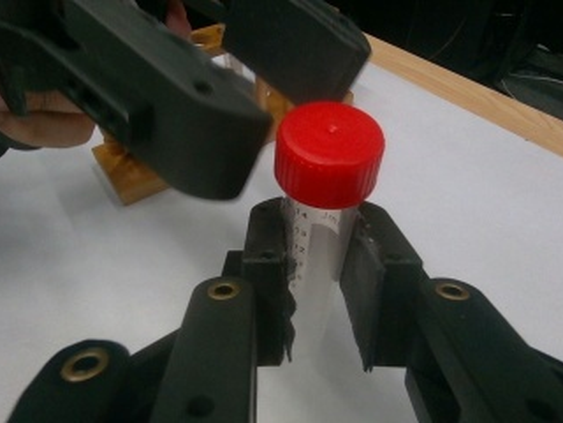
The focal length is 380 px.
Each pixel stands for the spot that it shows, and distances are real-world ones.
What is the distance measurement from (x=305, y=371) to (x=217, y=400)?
0.573 feet

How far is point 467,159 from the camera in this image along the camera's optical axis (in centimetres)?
33.2

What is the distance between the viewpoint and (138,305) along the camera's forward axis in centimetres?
23.5

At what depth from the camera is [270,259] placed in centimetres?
7.3

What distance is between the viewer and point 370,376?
20.6 centimetres

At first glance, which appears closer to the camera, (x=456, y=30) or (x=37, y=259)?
(x=37, y=259)

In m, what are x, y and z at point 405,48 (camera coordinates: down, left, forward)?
(-0.617, -0.469, 1.446)

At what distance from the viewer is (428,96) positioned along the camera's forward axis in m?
0.41

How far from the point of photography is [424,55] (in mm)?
1437

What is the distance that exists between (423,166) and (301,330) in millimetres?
255

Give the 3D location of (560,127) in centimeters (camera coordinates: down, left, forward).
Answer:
(-8.8, -29.3, 40.1)

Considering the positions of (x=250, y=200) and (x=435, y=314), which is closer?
(x=435, y=314)

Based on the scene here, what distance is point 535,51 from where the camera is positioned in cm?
181.1

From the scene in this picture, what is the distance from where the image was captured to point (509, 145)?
34.7cm

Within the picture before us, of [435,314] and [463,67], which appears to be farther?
[463,67]

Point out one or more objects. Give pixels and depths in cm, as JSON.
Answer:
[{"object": "red cap", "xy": [329, 154], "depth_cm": 5.7}]

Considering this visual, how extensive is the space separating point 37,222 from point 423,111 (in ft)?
1.17

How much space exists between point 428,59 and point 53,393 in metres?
1.62
